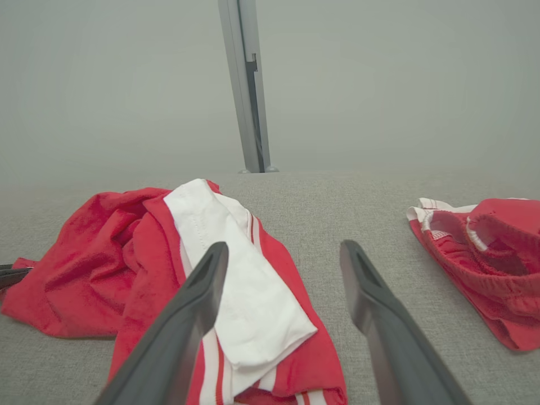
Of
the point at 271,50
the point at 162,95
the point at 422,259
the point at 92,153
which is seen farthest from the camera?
the point at 92,153

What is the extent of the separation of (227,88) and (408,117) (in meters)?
0.418

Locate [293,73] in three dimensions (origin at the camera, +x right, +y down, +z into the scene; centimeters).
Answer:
(5.1, -27.9, 62.6)

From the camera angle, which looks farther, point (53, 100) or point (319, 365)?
point (53, 100)

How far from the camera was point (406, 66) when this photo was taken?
59.6cm

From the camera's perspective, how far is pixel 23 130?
72.6cm

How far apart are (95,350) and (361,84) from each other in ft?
2.131

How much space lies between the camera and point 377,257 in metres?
0.245

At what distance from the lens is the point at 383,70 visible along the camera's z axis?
0.603m

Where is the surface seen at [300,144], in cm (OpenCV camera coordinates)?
(7.5, -14.4, 70.1)

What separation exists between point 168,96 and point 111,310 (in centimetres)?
57.9

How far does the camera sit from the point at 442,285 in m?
0.213

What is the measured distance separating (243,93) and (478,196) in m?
0.512

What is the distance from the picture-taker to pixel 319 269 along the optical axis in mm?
238

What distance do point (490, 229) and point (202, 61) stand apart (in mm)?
617

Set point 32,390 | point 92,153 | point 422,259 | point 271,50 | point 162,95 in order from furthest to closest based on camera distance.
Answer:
point 92,153 → point 162,95 → point 271,50 → point 422,259 → point 32,390

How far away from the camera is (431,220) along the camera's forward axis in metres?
0.244

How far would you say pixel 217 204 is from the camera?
20.2cm

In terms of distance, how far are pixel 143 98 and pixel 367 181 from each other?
1.827 ft

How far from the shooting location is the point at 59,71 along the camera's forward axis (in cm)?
65.2

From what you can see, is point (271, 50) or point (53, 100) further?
point (53, 100)

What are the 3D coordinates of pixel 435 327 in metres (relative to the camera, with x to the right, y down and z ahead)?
(0.116, 0.088, 0.183)

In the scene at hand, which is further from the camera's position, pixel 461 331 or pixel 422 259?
pixel 422 259
